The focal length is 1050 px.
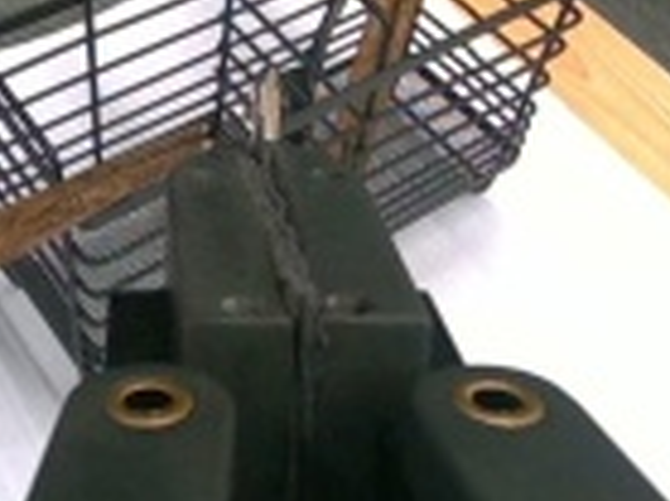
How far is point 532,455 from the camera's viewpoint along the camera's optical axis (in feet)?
0.232

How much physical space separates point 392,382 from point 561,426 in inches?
0.56

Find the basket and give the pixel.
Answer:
(277, 108)

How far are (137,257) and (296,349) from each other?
337mm

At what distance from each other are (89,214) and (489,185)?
0.237m

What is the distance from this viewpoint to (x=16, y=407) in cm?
37.0

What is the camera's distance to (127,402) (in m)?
0.072

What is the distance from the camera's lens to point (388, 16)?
14.67 inches

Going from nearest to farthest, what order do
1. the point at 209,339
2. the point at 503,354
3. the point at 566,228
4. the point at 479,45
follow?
the point at 209,339 < the point at 503,354 < the point at 566,228 < the point at 479,45

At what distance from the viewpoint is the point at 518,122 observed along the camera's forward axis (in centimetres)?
42.6

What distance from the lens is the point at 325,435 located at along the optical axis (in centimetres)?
8.3

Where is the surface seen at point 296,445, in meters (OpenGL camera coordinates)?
(-0.003, -0.015, -0.083)

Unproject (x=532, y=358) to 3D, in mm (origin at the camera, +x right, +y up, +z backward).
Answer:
(72, -40, -419)

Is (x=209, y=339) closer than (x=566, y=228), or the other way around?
(x=209, y=339)

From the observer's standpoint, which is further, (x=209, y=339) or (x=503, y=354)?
(x=503, y=354)

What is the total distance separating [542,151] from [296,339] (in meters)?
0.416

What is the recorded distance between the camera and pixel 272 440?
0.272 feet

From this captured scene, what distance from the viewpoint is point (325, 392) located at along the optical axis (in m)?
0.082
